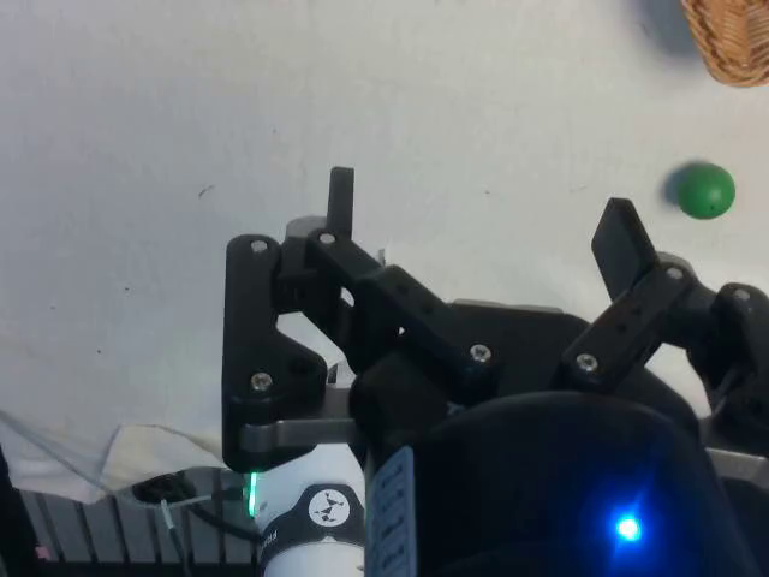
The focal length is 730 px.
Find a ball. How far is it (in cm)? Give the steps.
Position in the image: (702, 190)
Edges: (706, 164), (706, 219)
Apparent size = 219 − 164 = 55 px
Physical size ≈ 4.2 cm
Distance = focal length × physical size / apparent size = 730 × 4.2 / 55 = 55.7 cm
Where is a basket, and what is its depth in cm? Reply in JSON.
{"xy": [732, 41], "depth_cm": 47.0}
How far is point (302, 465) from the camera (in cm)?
68.8
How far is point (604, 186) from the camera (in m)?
0.60
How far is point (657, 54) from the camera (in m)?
0.52
